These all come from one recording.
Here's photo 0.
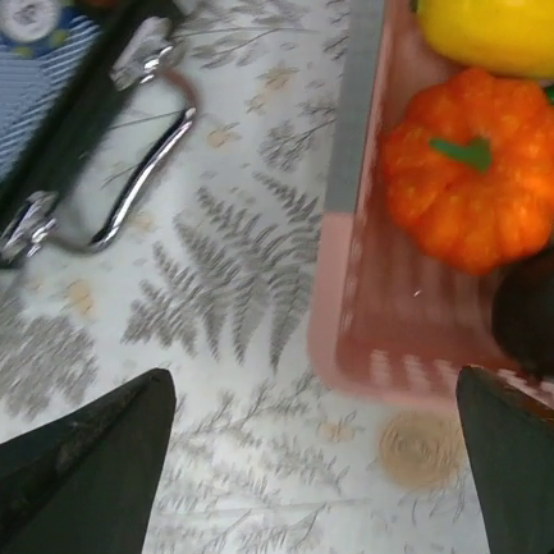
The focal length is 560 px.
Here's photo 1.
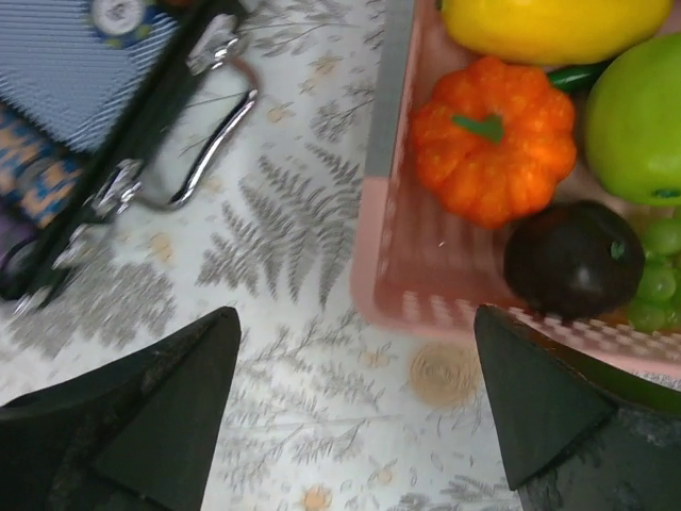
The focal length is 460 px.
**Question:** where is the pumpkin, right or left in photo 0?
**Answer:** right

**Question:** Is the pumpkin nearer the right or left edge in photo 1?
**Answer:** right

